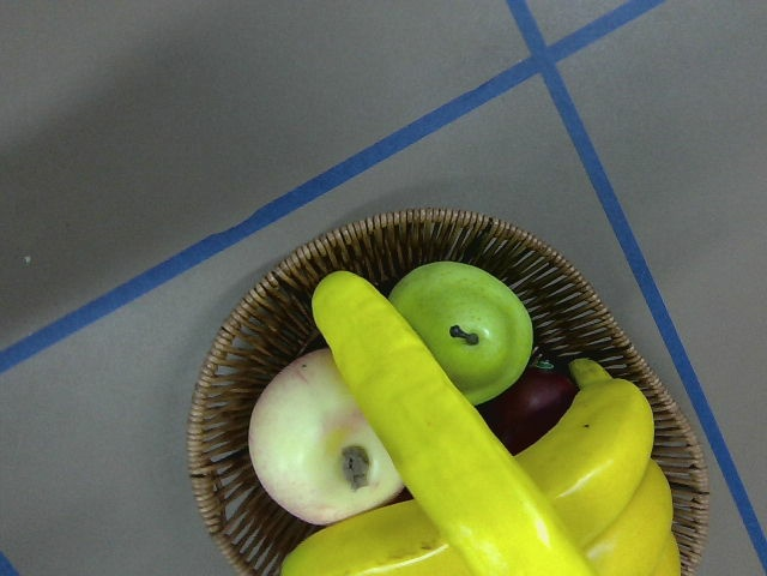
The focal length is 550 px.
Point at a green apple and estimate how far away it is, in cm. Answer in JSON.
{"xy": [470, 318], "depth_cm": 22.9}
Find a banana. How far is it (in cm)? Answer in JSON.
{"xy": [627, 551], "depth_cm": 18.8}
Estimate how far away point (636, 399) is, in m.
0.215
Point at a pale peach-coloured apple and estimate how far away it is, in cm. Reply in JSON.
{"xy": [320, 461], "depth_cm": 21.2}
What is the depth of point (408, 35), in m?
0.264
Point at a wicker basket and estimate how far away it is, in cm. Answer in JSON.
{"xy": [270, 329], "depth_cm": 25.9}
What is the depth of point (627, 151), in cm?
28.6
